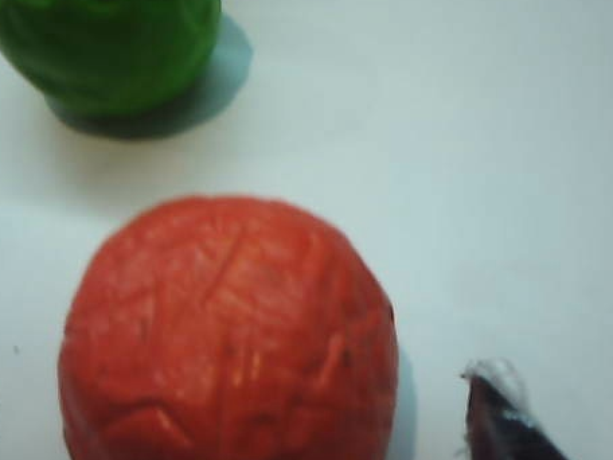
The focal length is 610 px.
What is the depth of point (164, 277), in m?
0.114
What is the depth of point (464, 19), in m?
0.268
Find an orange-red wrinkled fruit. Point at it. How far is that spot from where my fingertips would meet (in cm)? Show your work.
Where the fingertips would meet: pixel (231, 388), depth ~ 9.6 cm
Orange-red wrinkled fruit: pixel (231, 343), depth ~ 10.4 cm
Ahead = object depth - fingertip depth = 10.4 - 9.6 = 0.8 cm
Right of the fingertips ~ -0.1 cm
Down from the fingertips ~ -0.4 cm
Distance = sqrt(ahead**2 + right**2 + down**2) = sqrt(0.8**2 + (-0.1)**2 + (-0.4)**2) = 0.9 cm
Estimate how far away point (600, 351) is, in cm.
17.3
